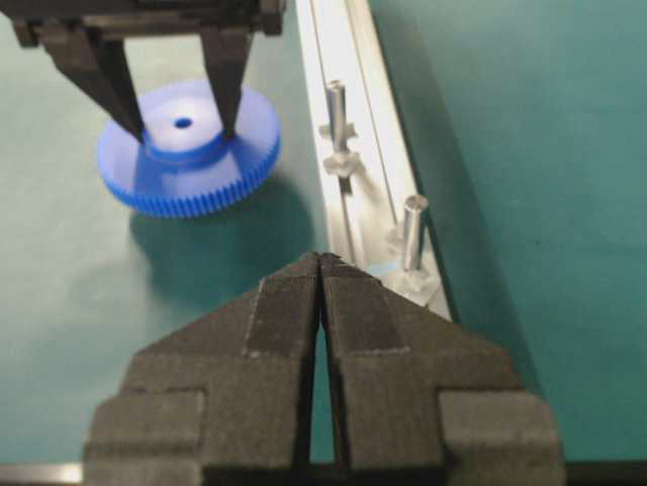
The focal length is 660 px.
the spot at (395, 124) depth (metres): 0.458
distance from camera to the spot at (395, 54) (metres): 0.539
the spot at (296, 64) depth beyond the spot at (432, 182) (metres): 0.096
